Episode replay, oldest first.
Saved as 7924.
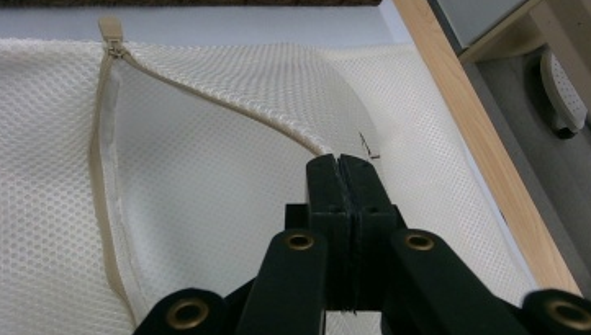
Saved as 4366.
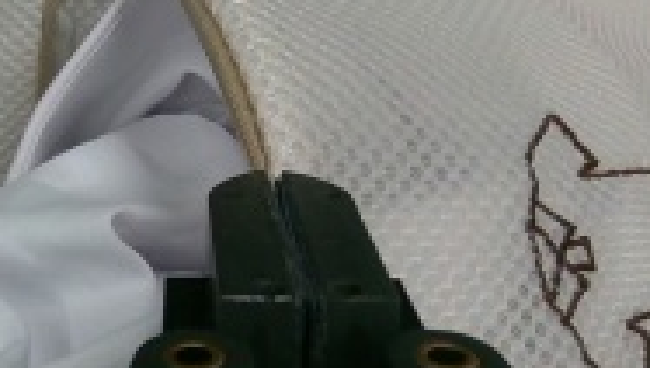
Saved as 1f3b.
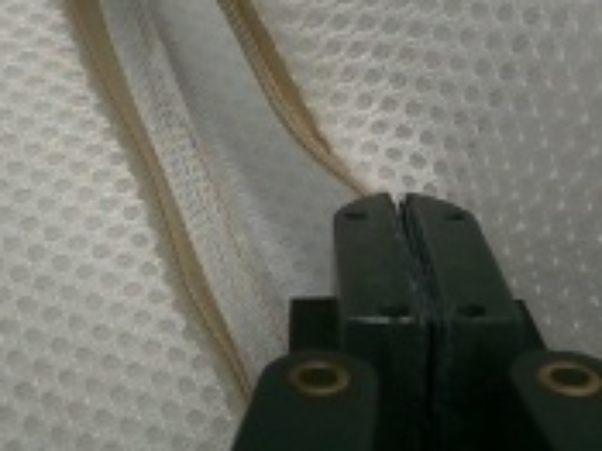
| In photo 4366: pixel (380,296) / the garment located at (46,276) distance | 65 millimetres. |
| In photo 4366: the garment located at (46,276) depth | 120 millimetres. |
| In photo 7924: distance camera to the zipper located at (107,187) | 207 millimetres. |
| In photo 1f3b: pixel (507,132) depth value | 134 millimetres. |
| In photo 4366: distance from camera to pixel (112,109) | 171 millimetres. |
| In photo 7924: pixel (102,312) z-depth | 190 millimetres. |
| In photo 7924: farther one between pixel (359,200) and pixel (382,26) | Pixel (382,26). |
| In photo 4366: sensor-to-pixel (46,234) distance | 125 millimetres. |
